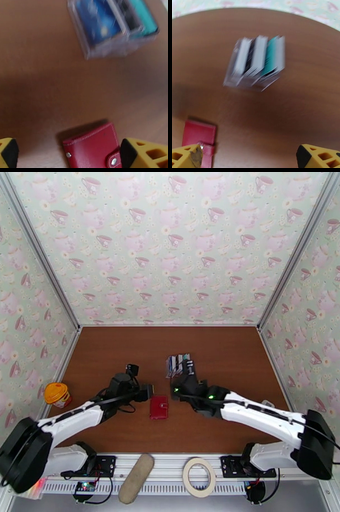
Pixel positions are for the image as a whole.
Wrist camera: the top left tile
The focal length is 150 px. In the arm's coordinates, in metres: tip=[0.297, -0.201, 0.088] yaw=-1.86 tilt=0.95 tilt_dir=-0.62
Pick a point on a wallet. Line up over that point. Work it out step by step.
Wallet: at (92, 154)
Spot straight below the gripper: (44, 138)
Gap right in the picture ~ 0.056 m
Gap up in the picture ~ -0.020 m
Picture right, in the arm's axes = (cos(yaw), sin(yaw)) = (cos(-1.86), sin(-1.86)) = (-0.285, -0.958)
Picture up, in the arm's axes = (-sin(yaw), cos(yaw)) = (0.958, -0.285)
Move = gap right * picture right + gap up * picture up = 0.056 * (-0.285, -0.958) + (-0.020) * (0.958, -0.285) = (-0.035, -0.048) m
Goal = tip + move = (0.297, -0.201) + (-0.035, -0.048) = (0.262, -0.249) m
Length of the move = sqrt((-0.035)**2 + (-0.048)**2) = 0.059 m
Lined up already (within 0.02 m)? 0.059 >= 0.02, so no
